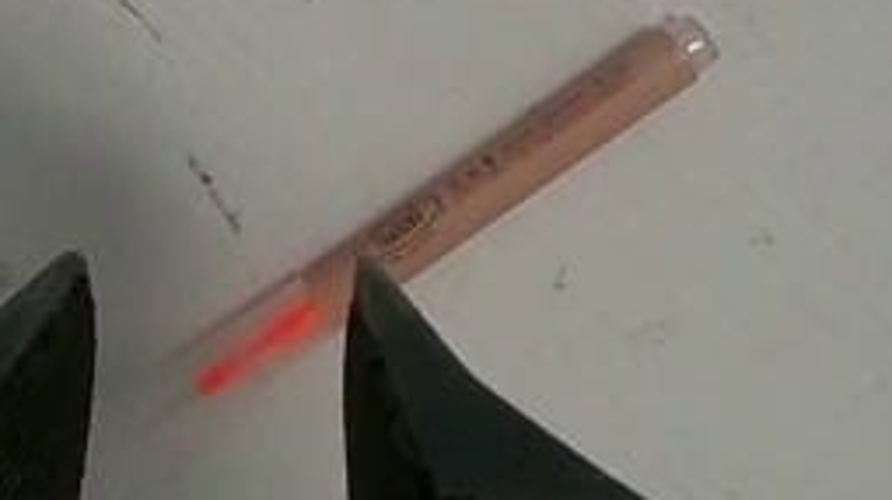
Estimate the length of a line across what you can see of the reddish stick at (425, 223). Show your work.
Actual size ≈ 11.9 cm
Edge pixels: (150, 415), (704, 30)
Apparent size = √((704 - 150)² + (415 - 30)²) = 675 px
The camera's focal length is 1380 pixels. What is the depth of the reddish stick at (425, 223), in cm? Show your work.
Depth = focal length × actual size / apparent size = 1380 × 11.9 / 675 = 24.3 cm
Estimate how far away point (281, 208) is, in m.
0.241
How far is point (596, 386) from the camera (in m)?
0.256
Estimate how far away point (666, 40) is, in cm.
23.3
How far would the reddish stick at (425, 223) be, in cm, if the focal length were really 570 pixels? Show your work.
Depth = focal length × actual size / apparent size = 570 × 11.9 / 675 = 10.0 cm
